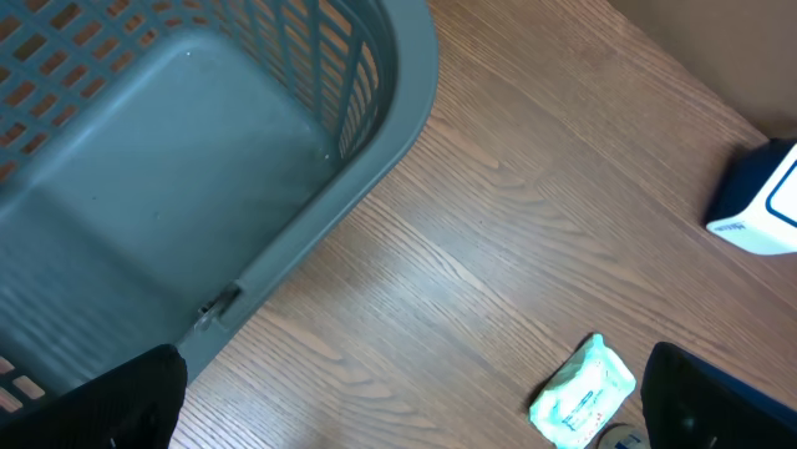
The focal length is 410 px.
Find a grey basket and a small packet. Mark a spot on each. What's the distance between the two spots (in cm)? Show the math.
Grey basket: at (212, 117), depth ~ 43.9 cm
Small packet: at (588, 388), depth ~ 45.0 cm
Gap in the image plane ~ 51.3 cm
Depth gap = 45.0 - 43.9 = 1.1 cm
Total distance = sqrt(gap in the image plane**2 + depth gap**2) = sqrt(51.3**2 + 1.1**2) = 51.3 cm
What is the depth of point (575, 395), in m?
0.448
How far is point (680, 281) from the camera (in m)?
0.496
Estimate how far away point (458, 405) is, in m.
0.458
